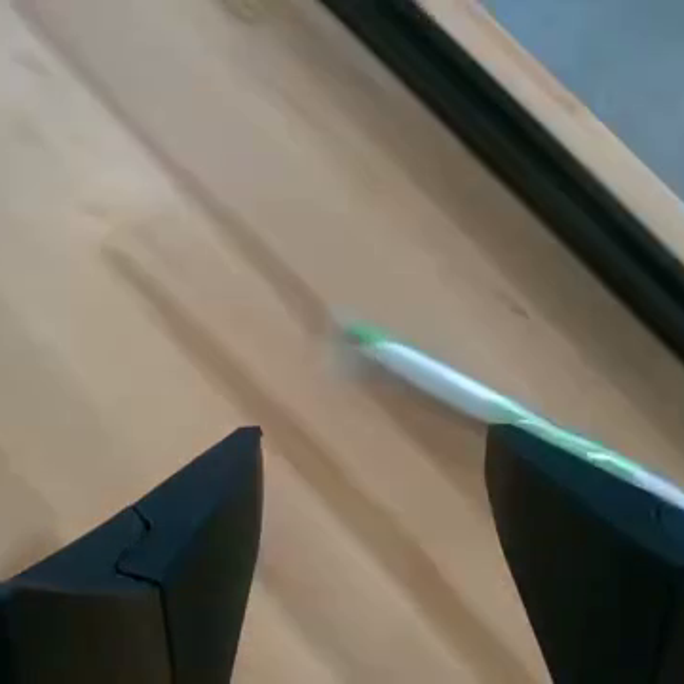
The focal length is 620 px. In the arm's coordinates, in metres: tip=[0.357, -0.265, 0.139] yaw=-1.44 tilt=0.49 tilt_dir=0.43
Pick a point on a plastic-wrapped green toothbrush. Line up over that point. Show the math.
Plastic-wrapped green toothbrush: at (447, 382)
Spot straight below the gripper: (405, 422)
Error right in the image ≈ 0.016 m
Error up in the image ≈ 0.016 m
Image right, in the arm's axes = (cos(yaw), sin(yaw)) = (cos(-1.44), sin(-1.44)) = (0.130, -0.991)
Image up, in the arm's axes = (-sin(yaw), cos(yaw)) = (0.991, 0.130)
Move = error right · image right + error up · image up = 0.016 · (0.130, -0.991) + 0.016 · (0.991, 0.130) = (0.018, -0.014) m
Goal = tip + move = (0.357, -0.265) + (0.018, -0.014) = (0.375, -0.279) m
Length of the move = √(0.018² + (-0.014)²) = 0.023 m
Lined up before the move (within 0.02 m)? 0.023 ≥ 0.02, so no
